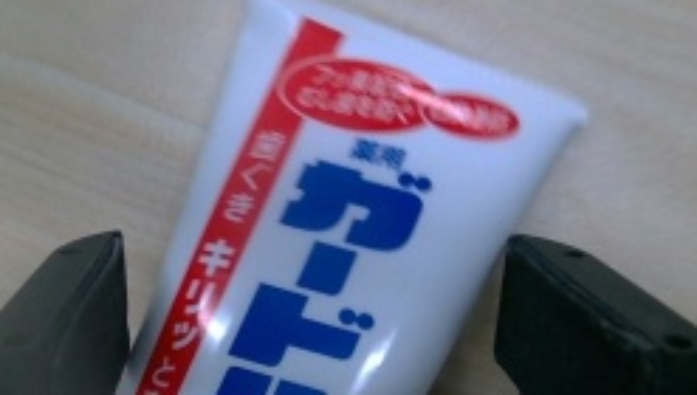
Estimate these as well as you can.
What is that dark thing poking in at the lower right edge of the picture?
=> A black gripper finger
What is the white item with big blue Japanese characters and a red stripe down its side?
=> It looks like a tube of Japanese toothpaste.
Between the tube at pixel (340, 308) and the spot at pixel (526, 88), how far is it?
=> 0.049 metres
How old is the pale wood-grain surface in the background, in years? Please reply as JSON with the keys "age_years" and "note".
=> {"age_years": null, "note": "The photo can't show how old the surface is."}
